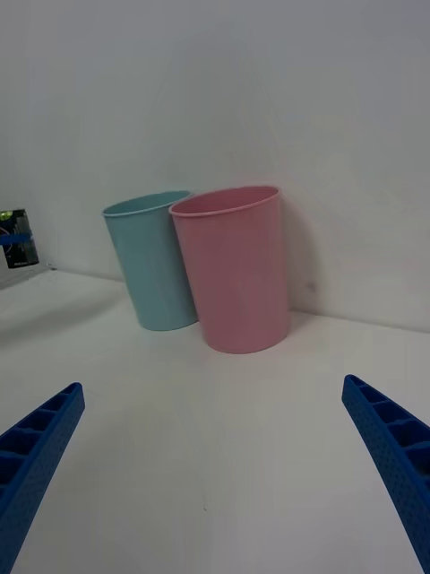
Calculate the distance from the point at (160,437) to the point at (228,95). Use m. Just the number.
0.49
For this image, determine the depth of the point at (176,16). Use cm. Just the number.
53
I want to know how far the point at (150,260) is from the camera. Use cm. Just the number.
59
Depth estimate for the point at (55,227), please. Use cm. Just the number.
101
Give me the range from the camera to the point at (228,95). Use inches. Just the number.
21
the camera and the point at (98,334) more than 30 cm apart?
yes
